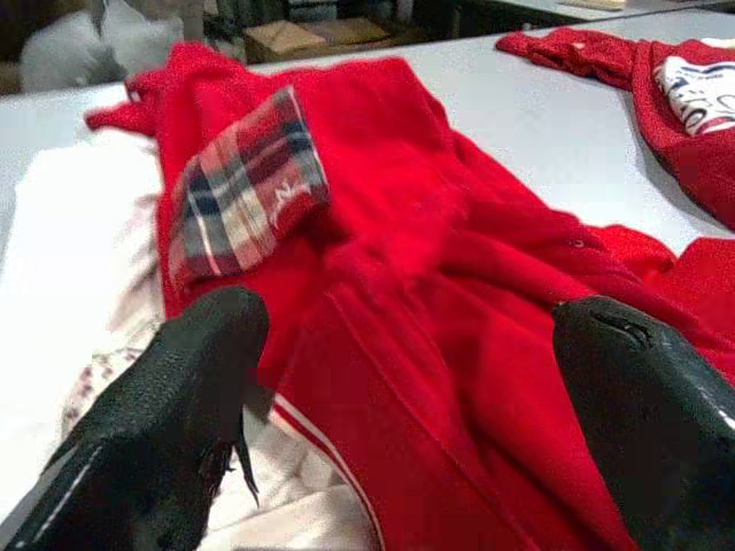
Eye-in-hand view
From the camera's viewpoint, the closer of pixel (559, 323) and pixel (345, 289) is pixel (559, 323).
Comparing how far pixel (523, 410) and pixel (85, 362) are from the camera, the nearer is pixel (523, 410).
Between pixel (335, 225) and pixel (678, 381), the one that comes first in depth is pixel (678, 381).
Relative to the camera, pixel (175, 269) sits at a depth of 8.2 inches.
In the real scene, pixel (678, 381) and pixel (85, 362) are separated by 8.2 inches, point to point.
Measured point to point, pixel (559, 323) and pixel (175, 269) are 6.7 inches apart.
